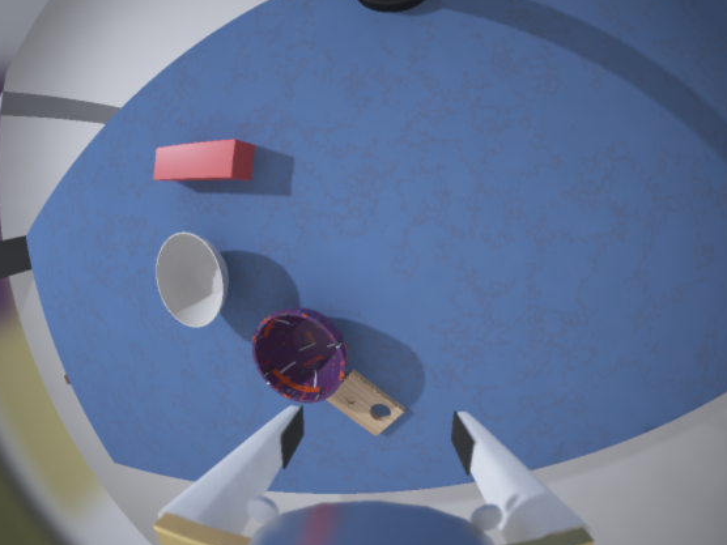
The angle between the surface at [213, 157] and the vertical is 90°.
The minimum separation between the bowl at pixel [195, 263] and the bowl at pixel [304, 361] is 2.0 inches.
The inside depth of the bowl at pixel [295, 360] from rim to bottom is 2.1 inches.
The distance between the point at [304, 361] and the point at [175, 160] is 11.4 inches.
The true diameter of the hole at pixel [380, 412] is 1.0 inches.
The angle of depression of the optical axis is 73°.
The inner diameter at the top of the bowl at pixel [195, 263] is 4.3 inches.
